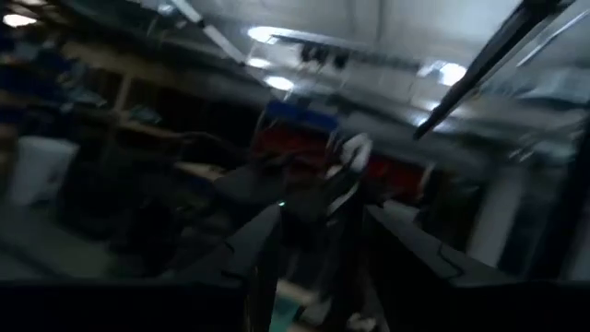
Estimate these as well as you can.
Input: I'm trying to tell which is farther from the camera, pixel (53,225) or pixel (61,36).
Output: pixel (61,36)
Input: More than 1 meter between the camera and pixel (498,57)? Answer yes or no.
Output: yes
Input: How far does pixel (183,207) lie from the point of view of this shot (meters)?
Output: 2.56 meters
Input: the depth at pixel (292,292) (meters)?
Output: 0.88 meters
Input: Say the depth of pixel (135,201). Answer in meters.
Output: 2.58 meters
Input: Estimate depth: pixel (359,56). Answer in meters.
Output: 4.14 meters
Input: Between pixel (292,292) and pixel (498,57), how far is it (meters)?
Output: 2.46 meters
